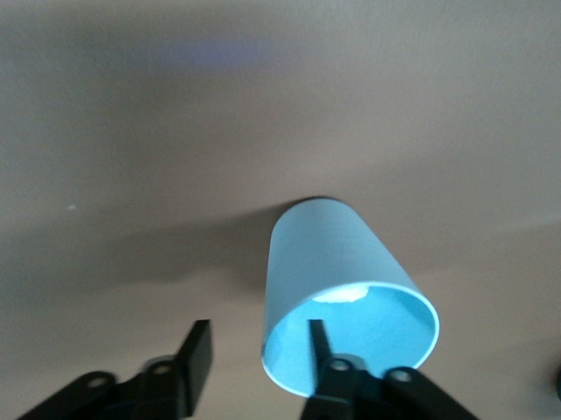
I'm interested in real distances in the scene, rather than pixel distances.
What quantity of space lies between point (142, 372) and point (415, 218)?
0.176 meters

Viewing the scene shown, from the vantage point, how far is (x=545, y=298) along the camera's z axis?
271 millimetres

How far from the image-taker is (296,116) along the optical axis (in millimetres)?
177

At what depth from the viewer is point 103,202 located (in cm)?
19.3

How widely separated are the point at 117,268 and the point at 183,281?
0.139ft

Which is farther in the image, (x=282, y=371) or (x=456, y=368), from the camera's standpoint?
(x=456, y=368)

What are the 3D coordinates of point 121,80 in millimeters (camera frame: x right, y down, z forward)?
(-77, -63, 161)

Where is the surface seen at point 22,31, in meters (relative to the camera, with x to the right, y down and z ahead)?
(-0.114, -0.079, 0.148)

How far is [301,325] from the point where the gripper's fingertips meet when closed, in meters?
0.034

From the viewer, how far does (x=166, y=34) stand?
0.153 metres

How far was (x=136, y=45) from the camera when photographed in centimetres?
15.4

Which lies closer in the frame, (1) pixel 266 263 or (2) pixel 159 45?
(2) pixel 159 45

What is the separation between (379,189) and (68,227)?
0.613ft

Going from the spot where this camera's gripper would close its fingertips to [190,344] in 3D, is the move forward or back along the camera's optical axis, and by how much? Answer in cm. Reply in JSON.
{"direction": "back", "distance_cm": 2.9}

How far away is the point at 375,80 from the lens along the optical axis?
17.2 cm

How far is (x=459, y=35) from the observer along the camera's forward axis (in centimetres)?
16.4

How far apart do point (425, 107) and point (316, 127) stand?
0.060 metres

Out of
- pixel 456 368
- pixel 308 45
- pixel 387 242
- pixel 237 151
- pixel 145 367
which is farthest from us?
pixel 456 368

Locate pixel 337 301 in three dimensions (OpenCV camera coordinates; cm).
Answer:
(3.3, 5.4, 20.3)

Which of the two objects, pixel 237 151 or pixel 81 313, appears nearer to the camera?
pixel 237 151

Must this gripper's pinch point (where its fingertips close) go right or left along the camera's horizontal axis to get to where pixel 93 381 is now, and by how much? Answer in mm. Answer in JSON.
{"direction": "left", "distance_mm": 49}

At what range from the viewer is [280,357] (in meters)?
0.160

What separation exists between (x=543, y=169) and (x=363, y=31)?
0.145 meters

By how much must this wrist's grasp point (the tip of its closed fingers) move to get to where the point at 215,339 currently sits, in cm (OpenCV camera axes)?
(-4.1, 3.9, 9.7)

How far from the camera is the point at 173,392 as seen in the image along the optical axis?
0.099m

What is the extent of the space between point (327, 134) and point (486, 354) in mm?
264

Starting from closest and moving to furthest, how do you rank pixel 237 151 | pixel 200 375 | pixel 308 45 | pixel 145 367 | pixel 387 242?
pixel 145 367 → pixel 200 375 → pixel 308 45 → pixel 237 151 → pixel 387 242
